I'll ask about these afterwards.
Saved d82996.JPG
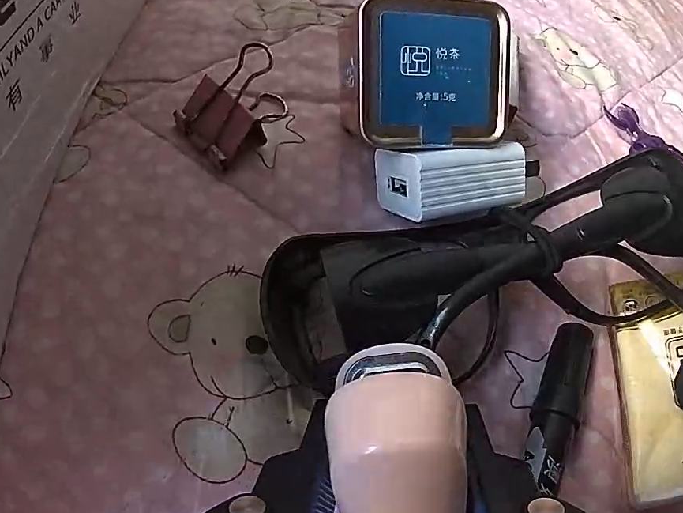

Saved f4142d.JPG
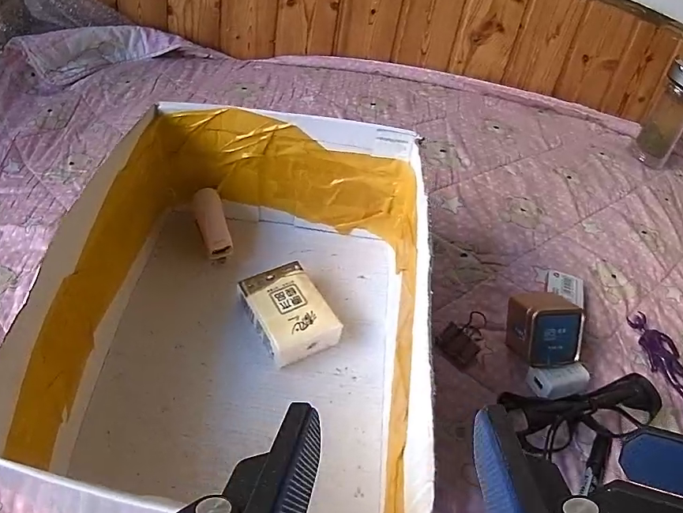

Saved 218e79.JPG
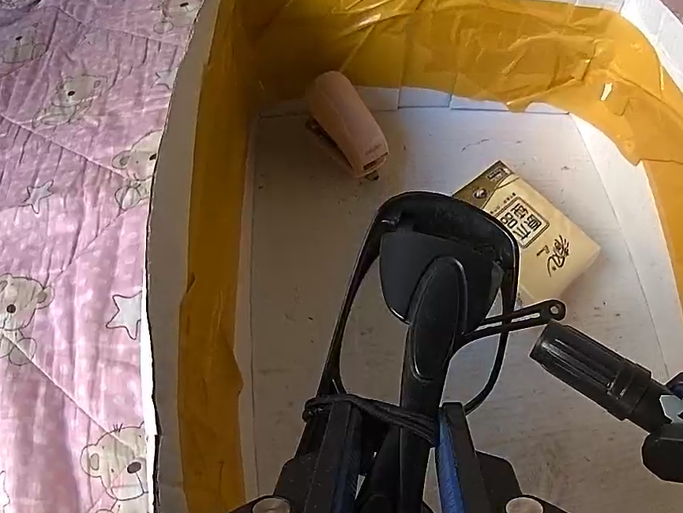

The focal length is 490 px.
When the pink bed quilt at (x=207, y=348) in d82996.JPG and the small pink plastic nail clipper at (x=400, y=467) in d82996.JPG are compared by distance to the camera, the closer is the small pink plastic nail clipper.
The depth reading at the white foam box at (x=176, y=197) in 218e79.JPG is 138 mm.
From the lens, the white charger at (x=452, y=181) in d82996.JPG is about 147 mm away.
